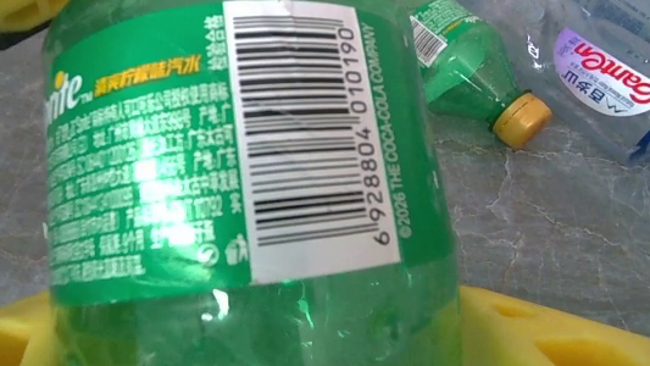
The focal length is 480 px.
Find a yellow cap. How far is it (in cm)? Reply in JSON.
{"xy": [528, 114], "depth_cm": 25.8}
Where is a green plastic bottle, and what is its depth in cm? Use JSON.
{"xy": [251, 238], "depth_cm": 5.3}
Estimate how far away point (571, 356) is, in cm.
7.1
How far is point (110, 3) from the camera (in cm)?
6.2
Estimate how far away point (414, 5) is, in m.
0.29
